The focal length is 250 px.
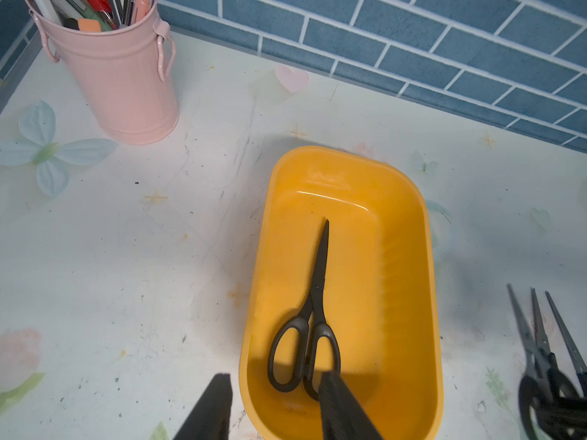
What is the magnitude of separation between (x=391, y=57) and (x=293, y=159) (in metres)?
0.28

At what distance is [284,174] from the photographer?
262 mm

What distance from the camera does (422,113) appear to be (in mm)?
427

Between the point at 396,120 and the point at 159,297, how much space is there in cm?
40.4

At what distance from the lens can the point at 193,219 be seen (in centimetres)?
26.6

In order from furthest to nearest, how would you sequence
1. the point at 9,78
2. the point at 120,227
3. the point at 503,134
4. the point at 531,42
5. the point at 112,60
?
the point at 503,134
the point at 531,42
the point at 9,78
the point at 120,227
the point at 112,60

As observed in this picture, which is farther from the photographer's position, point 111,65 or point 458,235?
point 458,235

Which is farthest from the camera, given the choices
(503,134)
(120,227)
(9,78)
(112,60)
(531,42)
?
(503,134)

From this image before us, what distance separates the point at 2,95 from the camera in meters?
0.27

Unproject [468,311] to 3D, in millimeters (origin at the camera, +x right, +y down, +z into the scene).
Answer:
(212, 105, 312)

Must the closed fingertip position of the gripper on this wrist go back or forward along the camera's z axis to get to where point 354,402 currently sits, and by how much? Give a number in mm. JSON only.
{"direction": "back", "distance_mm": 19}

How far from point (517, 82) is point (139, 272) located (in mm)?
592

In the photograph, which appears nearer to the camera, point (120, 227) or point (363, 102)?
point (120, 227)

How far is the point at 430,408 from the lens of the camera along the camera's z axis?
0.643 feet

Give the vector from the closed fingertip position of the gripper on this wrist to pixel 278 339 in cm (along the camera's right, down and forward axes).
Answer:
(-0.8, 5.5, 14.3)

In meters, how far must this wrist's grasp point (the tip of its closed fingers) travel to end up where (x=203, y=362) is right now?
0.16

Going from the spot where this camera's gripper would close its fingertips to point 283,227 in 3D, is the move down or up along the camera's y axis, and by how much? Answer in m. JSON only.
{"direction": "up", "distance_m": 0.046}

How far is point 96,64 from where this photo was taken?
0.20 m

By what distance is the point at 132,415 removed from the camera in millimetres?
191

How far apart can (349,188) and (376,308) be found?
0.13 metres

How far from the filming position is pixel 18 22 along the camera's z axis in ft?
1.05

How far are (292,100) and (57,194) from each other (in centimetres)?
30.8

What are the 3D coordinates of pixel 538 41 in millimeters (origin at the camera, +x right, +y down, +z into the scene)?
(331, -227, 375)

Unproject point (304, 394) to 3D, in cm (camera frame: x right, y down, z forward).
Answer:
(1.0, 15.6, 22.8)

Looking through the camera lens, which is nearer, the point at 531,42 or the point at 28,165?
the point at 28,165

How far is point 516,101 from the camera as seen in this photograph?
1.476ft

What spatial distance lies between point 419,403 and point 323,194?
0.698ft
